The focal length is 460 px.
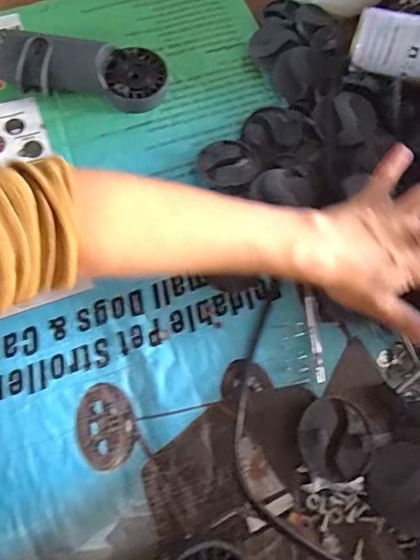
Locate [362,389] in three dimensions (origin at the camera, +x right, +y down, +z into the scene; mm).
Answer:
(120, 81, 407)

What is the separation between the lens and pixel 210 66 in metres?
0.47

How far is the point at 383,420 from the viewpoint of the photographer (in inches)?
15.86

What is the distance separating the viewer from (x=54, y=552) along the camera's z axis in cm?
35.3

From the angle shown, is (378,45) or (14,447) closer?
(14,447)

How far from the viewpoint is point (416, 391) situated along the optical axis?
0.41 m

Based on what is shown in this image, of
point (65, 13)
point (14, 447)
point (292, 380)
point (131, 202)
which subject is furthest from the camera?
point (65, 13)

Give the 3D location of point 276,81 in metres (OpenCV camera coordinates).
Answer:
(0.070, -0.212, 0.466)

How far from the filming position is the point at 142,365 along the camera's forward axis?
38.6 centimetres

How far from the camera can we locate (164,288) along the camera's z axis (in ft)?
1.32

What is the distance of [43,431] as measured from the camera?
36.4cm

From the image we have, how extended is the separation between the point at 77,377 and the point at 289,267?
186 mm

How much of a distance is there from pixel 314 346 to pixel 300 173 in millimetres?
147

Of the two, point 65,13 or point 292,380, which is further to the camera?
point 65,13

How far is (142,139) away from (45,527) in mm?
320

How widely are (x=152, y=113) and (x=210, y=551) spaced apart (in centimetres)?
35.9

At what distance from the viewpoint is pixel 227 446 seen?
1.276 ft

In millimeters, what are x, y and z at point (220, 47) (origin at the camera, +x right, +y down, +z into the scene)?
(12, -259, 476)

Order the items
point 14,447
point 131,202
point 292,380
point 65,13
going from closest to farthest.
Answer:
point 131,202
point 14,447
point 292,380
point 65,13

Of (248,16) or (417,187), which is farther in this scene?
(248,16)

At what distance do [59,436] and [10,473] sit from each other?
0.131 feet

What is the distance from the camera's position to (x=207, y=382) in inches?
15.47

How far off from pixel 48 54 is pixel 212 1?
207 millimetres
